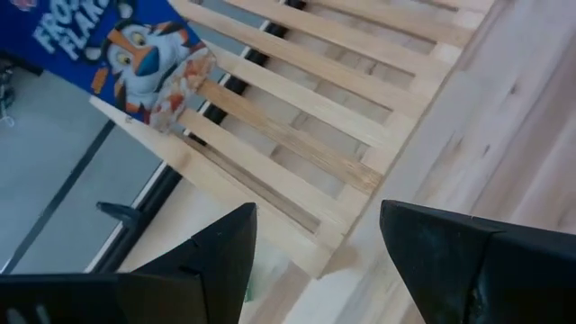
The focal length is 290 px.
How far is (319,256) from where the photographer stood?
168 mm

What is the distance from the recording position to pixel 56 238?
61.58 inches

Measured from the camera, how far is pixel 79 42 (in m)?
0.154

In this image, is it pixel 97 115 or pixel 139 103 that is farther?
pixel 97 115

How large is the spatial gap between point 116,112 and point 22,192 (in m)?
2.120

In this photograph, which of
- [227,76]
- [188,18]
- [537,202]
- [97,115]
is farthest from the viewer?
[97,115]

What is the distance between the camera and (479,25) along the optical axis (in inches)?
6.93

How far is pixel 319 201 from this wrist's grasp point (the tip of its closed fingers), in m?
0.067

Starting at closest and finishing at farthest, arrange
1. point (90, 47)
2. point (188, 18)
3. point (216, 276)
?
point (216, 276)
point (90, 47)
point (188, 18)

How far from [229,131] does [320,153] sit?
7.3cm

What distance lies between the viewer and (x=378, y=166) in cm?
17.1

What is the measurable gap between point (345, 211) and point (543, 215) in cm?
24.5

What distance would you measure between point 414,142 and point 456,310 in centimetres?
30.2

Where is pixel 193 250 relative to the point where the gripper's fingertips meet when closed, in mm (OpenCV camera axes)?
(-33, 1, -42)

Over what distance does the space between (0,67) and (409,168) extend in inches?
108.58

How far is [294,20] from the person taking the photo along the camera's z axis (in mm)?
214

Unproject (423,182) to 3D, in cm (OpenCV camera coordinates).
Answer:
(14.9, 1.9, 32.6)

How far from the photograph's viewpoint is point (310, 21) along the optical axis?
21.0 centimetres

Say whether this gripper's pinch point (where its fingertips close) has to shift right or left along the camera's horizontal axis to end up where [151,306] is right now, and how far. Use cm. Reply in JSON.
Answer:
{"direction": "left", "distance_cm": 3.0}

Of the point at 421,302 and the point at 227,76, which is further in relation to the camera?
the point at 227,76

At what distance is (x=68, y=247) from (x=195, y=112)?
69.08 inches

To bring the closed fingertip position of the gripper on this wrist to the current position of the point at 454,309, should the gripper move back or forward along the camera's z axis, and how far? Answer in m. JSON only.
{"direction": "back", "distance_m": 0.042}

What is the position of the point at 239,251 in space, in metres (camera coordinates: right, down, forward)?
(-0.015, 0.025, 0.083)

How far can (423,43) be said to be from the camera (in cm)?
18.7

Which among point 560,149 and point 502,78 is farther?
point 502,78

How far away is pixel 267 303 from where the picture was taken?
0.338 metres

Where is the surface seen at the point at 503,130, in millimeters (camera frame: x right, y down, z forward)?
(233, -38, 317)
